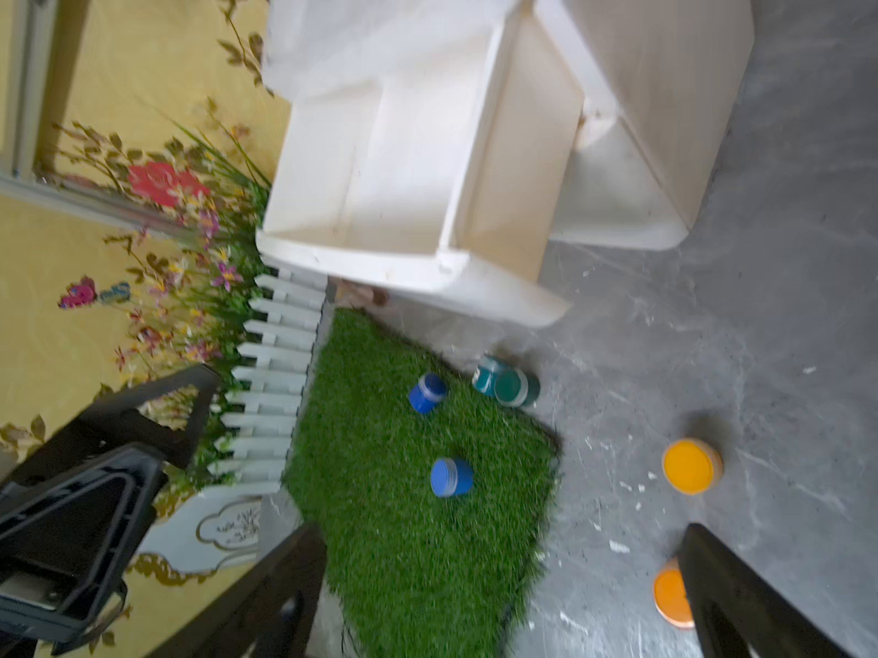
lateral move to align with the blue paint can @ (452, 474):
4.4 cm to the left
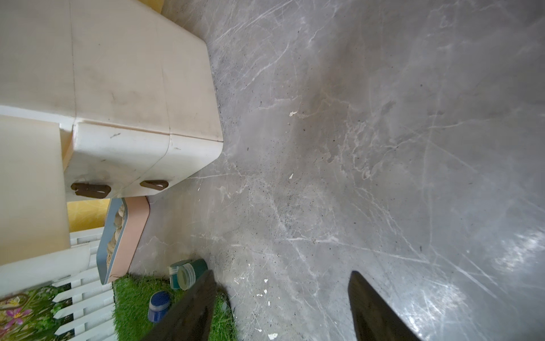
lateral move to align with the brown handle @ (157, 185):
19.6 cm to the left
